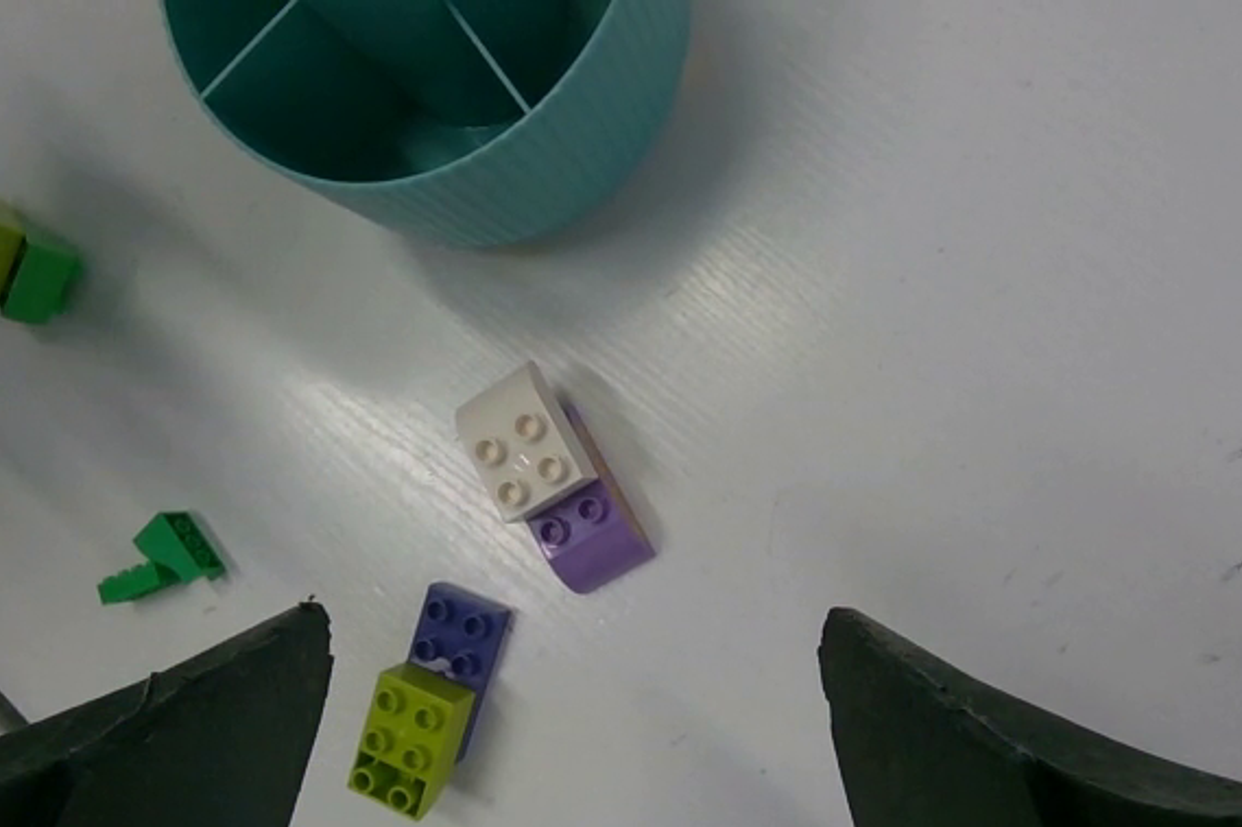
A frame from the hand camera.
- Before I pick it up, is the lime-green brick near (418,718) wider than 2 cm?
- yes
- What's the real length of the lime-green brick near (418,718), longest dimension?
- Roughly 5.0 cm.
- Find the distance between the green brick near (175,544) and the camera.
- Around 35.2 cm.
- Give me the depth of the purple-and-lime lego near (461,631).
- Its depth is about 32.5 cm.
